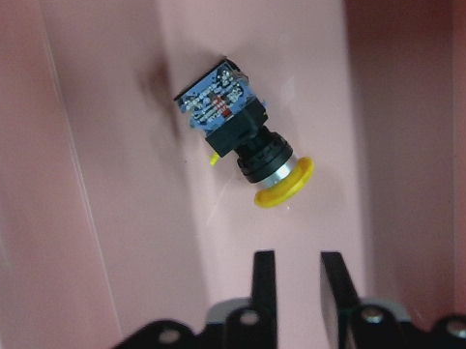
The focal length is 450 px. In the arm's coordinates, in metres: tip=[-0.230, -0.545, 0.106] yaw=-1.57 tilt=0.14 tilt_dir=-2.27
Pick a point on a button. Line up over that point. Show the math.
Button: pixel (244, 139)
Where the gripper would land: (273, 204)
Error right in the picture ≈ -0.014 m
Error up in the picture ≈ 0.035 m
Picture right, in the arm's axes = (cos(yaw), sin(yaw)) = (cos(-1.57), sin(-1.57)) = (0.001, -1.000)
Picture up, in the arm's axes = (-sin(yaw), cos(yaw)) = (1.000, 0.001)
Move = error right * picture right + error up * picture up = -0.014 * (0.001, -1.000) + 0.035 * (1.000, 0.001) = (0.035, 0.014) m
Target = tip + move = (-0.230, -0.545) + (0.035, 0.014) = (-0.195, -0.531) m
Length of the move = sqrt(0.035^2 + 0.014^2) = 0.038 m
Lined up already (within 0.02 m)? 0.038 >= 0.02, so no
